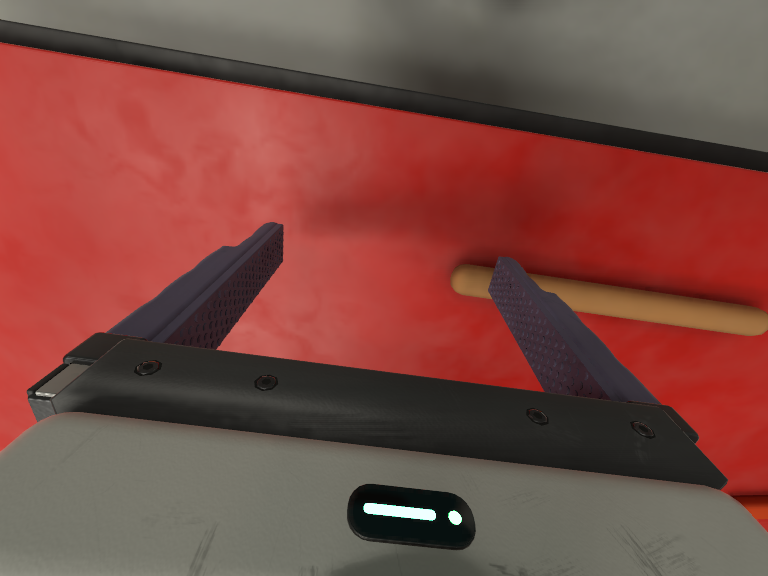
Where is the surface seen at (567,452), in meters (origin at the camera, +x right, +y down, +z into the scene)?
(0.036, 0.032, 0.066)

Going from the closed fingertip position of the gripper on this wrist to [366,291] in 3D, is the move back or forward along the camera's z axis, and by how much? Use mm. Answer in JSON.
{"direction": "forward", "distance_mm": 56}

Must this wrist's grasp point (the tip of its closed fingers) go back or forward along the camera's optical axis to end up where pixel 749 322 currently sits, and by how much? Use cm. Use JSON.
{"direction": "forward", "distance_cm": 3.7}

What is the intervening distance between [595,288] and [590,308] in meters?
0.015

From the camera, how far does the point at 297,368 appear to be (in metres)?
0.076

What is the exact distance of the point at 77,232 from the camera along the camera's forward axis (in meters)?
0.246

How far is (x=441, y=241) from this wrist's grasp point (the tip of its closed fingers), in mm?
55

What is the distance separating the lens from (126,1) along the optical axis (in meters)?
0.863

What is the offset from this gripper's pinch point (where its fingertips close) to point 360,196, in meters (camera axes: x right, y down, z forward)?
(-0.019, -0.044, 0.023)

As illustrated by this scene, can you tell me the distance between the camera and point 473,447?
0.210ft

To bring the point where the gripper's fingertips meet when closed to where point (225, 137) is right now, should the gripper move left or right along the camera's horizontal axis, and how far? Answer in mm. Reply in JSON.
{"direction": "left", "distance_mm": 104}

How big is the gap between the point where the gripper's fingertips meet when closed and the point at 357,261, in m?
0.050

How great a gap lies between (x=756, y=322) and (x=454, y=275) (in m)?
0.221

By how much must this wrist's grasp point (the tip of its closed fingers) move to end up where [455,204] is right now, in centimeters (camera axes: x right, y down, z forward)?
(4.5, -3.9, 2.5)

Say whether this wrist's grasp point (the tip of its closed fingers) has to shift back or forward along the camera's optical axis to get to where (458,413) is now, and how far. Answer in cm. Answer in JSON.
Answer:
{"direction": "back", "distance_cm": 13.6}

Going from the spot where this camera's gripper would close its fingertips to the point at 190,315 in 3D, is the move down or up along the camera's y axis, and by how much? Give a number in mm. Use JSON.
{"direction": "down", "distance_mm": 27}

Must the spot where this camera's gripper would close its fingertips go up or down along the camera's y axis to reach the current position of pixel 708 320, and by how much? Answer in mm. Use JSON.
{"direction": "down", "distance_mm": 41}

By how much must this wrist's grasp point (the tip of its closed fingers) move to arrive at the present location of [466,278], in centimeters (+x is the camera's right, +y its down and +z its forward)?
(5.3, 1.1, 2.7)

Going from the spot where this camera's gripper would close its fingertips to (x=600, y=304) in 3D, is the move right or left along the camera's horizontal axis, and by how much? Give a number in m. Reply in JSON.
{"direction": "right", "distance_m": 0.149}
